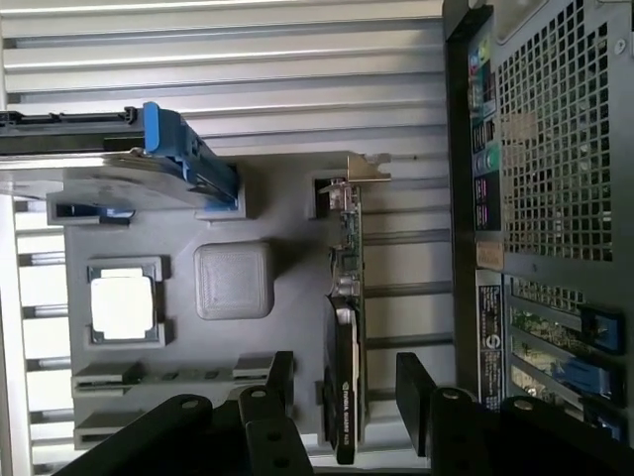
Seen from the camera, the gpu at pixel (348, 317) lies at a depth of 21.3cm.
Judging by eye, the square processor at pixel (121, 302) is 26.8cm from the camera.
The estimated distance from the case wall at pixel (467, 198) to the square processor at pixel (121, 302) is 25.1cm.
